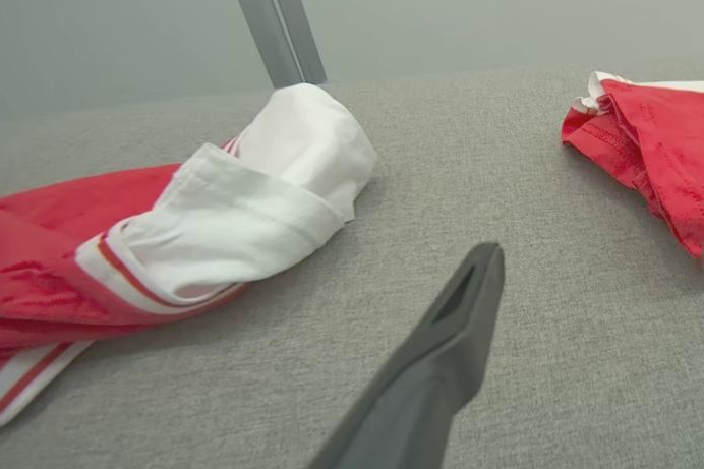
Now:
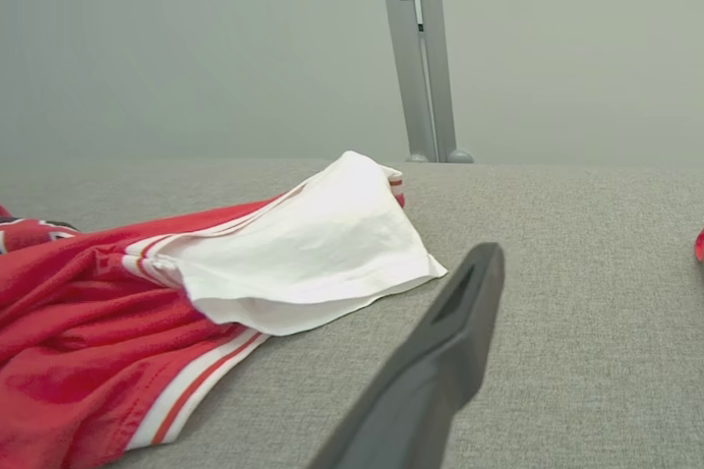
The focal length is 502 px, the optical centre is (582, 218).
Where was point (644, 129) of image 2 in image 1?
[531, 35]
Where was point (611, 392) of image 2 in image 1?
hidden
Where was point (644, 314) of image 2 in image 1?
[502, 206]
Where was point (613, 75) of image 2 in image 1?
out of view
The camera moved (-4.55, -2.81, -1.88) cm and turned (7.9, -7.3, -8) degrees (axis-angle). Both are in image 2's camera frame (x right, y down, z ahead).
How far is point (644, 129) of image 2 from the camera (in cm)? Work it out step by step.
Same point in image 1: (531, 35)
Lens distortion: small
With the camera's turn undone = (531, 35) rotated by (-7.9, 7.3, 8) degrees = (616, 110)
Disparity in x = 616 - 644 = -28 px
Pixels from centre = 616 - 582 = 34 px
Depth = (focal length × move right - pixels from centre × move ahead) / disparity = (502 × (-4.55) - 34 × (-1.88)) / (-28) = (-2284.1 - (-63.92)) / (-28) = -2220.18 / (-28) = 79.3 cm
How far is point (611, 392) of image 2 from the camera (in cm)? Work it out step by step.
Same point in image 1: hidden, so can't triangulate
Estimated depth ≈ 24.2 cm
